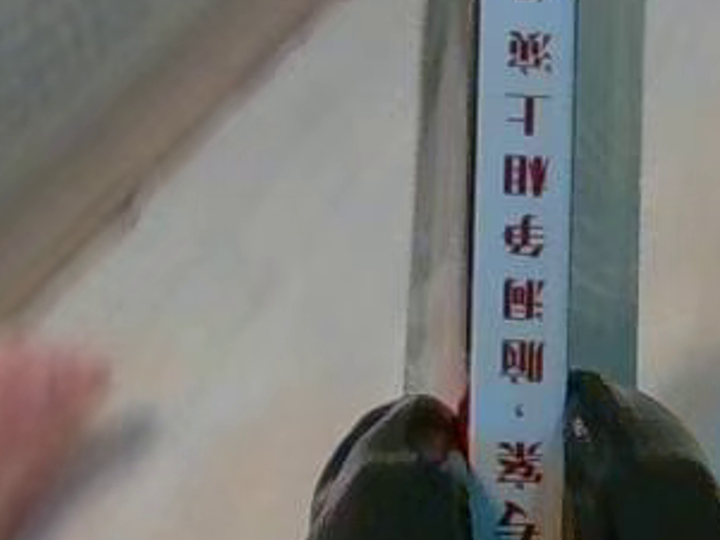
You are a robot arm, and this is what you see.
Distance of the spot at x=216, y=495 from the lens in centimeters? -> The spot at x=216, y=495 sits about 39.5 cm away.
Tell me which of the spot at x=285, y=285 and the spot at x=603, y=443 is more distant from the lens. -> That would be the spot at x=285, y=285.
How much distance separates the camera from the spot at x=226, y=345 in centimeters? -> 50.1 cm or so.
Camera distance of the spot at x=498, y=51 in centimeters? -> The depth is 9.3 cm.
